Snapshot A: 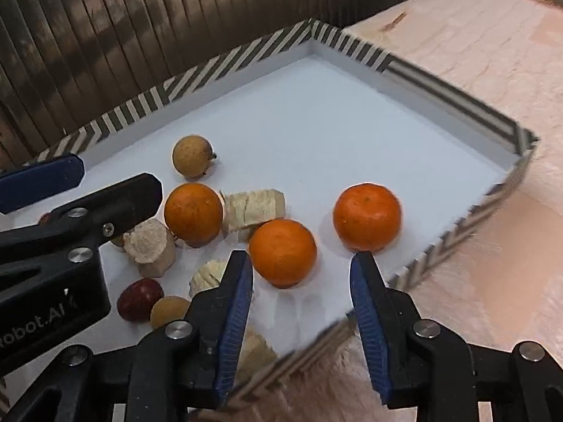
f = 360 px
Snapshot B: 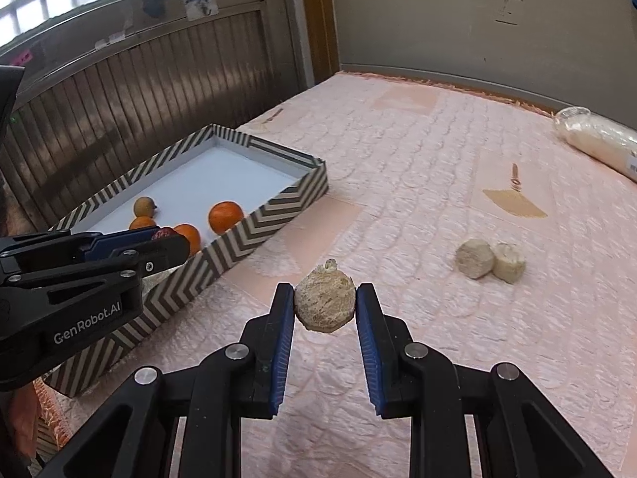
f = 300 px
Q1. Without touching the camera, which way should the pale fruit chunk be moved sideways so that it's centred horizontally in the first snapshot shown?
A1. right

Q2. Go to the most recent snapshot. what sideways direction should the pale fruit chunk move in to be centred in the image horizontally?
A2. left

